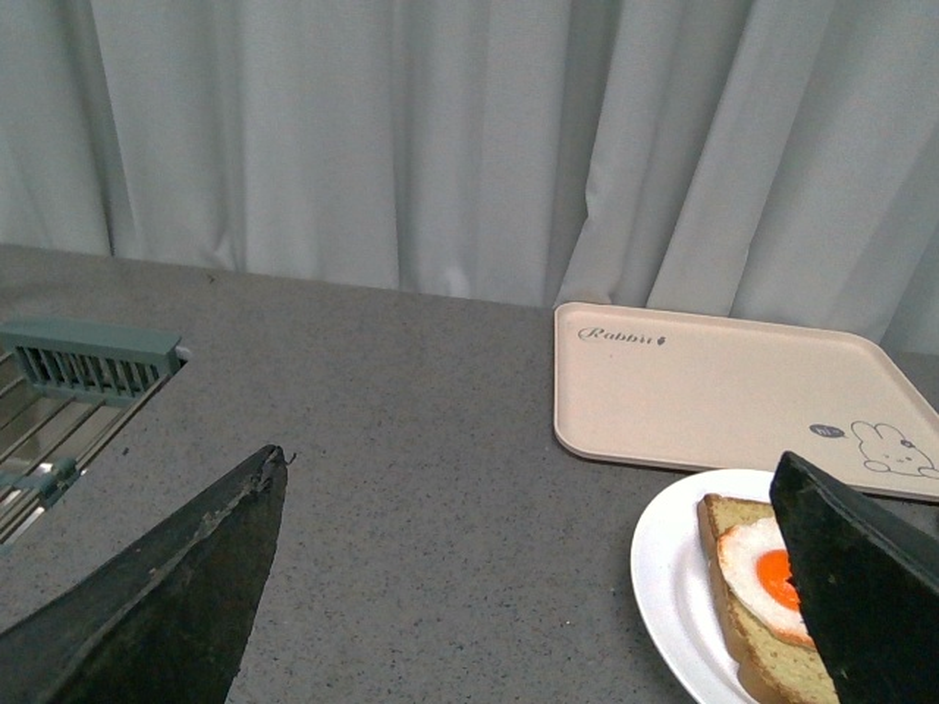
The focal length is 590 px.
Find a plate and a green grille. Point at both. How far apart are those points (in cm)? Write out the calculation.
Plate: at (668, 574), depth ≈ 38.0 cm
Green grille: at (81, 374), depth ≈ 61.5 cm
Offset in the image plane ≈ 55.5 cm
Depth offset = 61.5 - 38.0 = 23.5 cm
Distance = sqrt(offset in the image plane^2 + depth offset^2) = sqrt(55.5^2 + 23.5^2) = 60.3 cm
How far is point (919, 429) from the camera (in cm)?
56.6
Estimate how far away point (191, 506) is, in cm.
8.0
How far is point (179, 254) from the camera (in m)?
0.755
